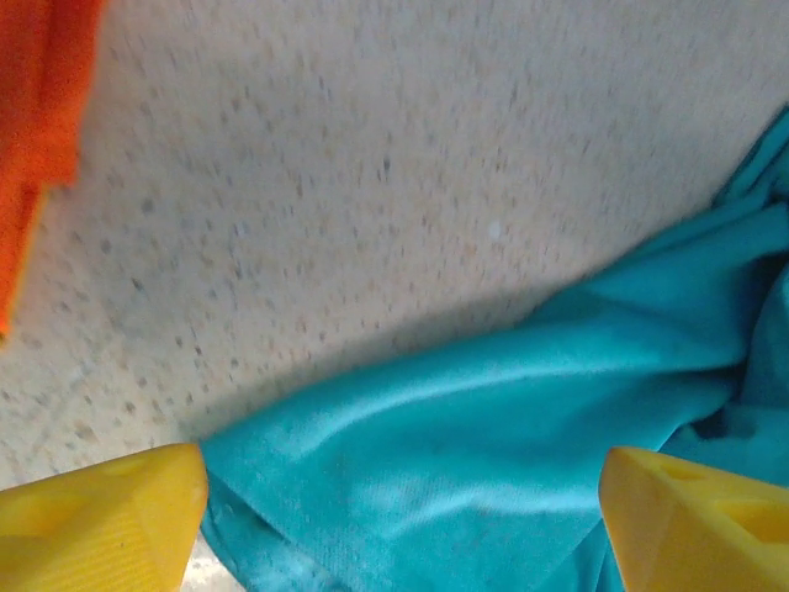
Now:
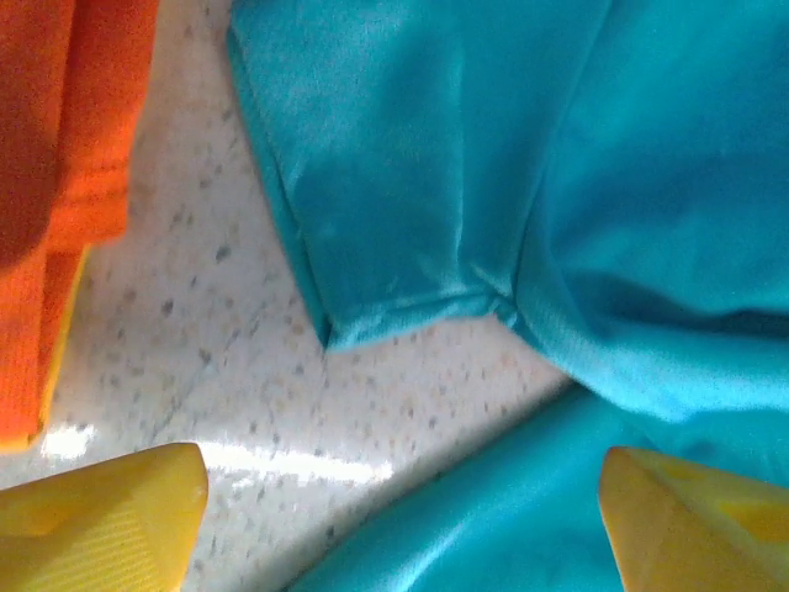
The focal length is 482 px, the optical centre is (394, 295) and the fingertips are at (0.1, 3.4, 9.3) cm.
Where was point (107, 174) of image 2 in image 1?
[62, 132]
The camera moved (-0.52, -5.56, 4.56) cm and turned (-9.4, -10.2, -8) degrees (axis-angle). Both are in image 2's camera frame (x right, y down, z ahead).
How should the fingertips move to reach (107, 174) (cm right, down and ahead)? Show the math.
In image 1: (62, 132)
Lens distortion: small
With the camera's turn undone = (62, 132) rotated by (9.4, 10.2, 8) degrees = (186, 20)
Parallax in y = 20 - 174 = -154 px
Pixels from centre = 20 - 295 = -275 px
Depth = (focal length × move down - pixels from centre × move ahead) / parallax = (482 × (-5.56) - (-275) × 4.56) / (-154) = (-2679.92 - (-1254)) / (-154) = -1425.92 / (-154) = 9.3 cm
Right of the camera = (x - centre x) × depth / focal length = (107 - 394) × 9.3 / 482 = -5.5 cm
Down from the camera = (y - centre y) × depth / focal length = (174 - 295) × 9.3 / 482 = -2.3 cm
Offset = (right, down, depth) - fingertips = (-5.5, -2.3, 9.3) - (0.1, 3.4, 9.3) = (-5.6, -5.7, 0.0) cm
Would closing now pinch that exact spot? no
